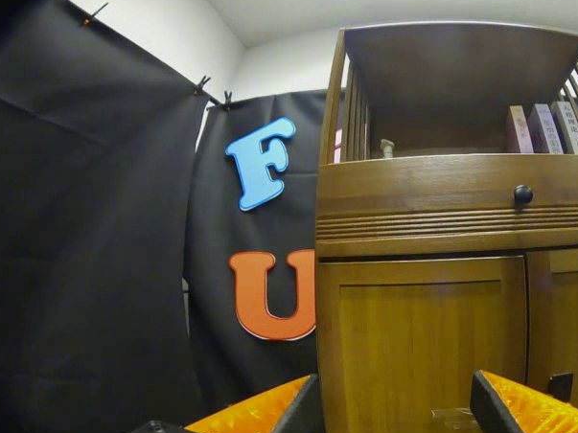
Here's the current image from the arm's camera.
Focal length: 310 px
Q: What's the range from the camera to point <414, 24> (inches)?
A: about 19.7 inches
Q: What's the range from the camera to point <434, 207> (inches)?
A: about 13.2 inches
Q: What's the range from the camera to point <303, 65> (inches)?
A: about 58.2 inches
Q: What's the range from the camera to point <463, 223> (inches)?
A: about 12.4 inches
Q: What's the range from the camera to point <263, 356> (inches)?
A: about 33.3 inches
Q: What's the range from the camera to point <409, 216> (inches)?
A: about 13.5 inches
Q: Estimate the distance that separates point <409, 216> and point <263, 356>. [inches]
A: about 28.8 inches
